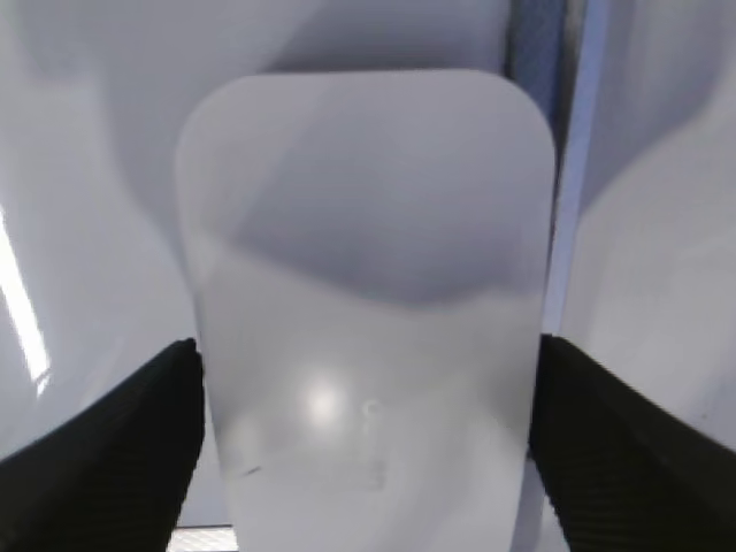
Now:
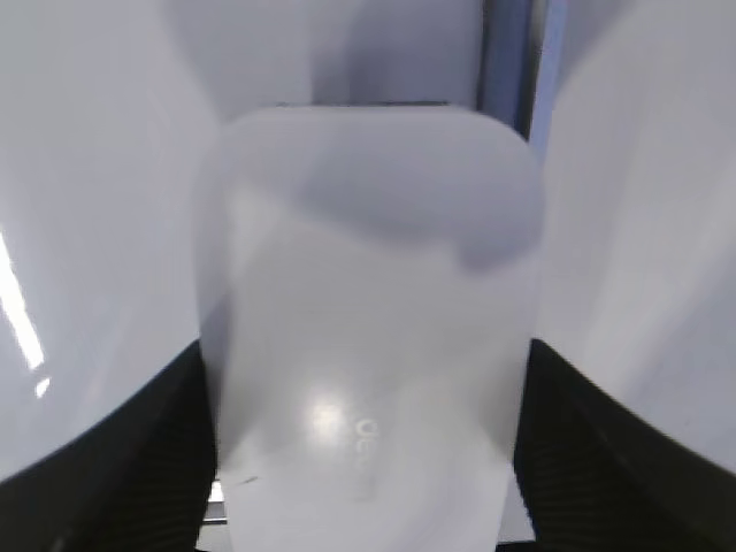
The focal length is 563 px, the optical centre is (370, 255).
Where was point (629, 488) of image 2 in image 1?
on the gripper
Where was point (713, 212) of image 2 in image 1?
out of view
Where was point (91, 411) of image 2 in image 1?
[20, 426]
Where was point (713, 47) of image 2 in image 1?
out of view
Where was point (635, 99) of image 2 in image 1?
[707, 25]
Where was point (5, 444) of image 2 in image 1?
out of view
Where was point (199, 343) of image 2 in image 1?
on the gripper
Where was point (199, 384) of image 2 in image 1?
on the gripper
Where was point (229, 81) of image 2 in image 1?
out of view
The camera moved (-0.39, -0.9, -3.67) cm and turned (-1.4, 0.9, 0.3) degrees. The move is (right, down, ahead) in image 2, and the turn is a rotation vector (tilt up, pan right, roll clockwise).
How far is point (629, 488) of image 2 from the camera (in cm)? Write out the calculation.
In image 1: it moves with the camera, so can't triangulate
Depth ≈ 7.0 cm
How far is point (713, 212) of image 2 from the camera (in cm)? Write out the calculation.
In image 1: out of view, so can't triangulate
Depth ≈ 17.6 cm
